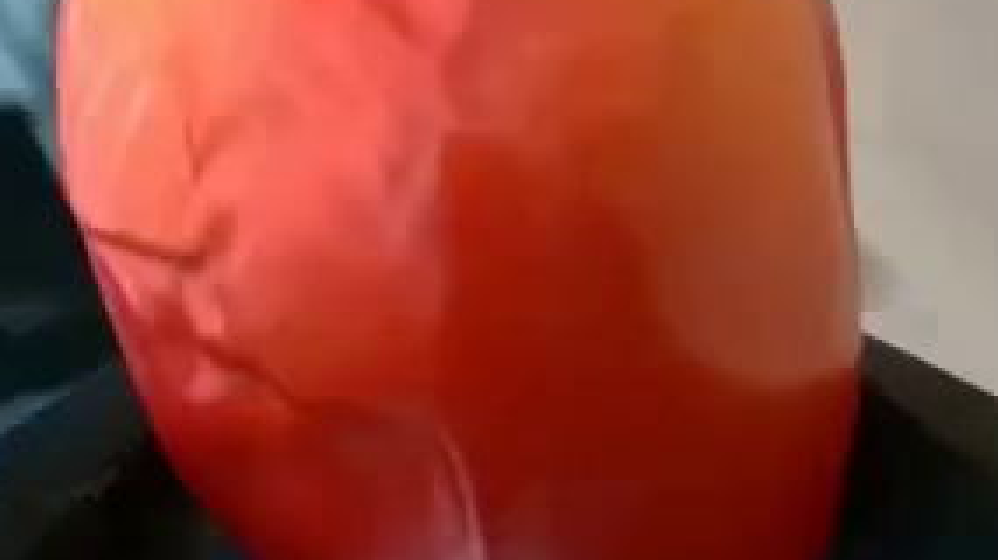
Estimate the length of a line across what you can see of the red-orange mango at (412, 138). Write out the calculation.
True span ≈ 5.5 cm
Edge pixels: (57, 138), (845, 138)
Apparent span = 845 − 57 = 788 px
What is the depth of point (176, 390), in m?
0.08
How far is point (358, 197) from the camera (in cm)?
6.9
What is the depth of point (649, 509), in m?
0.07
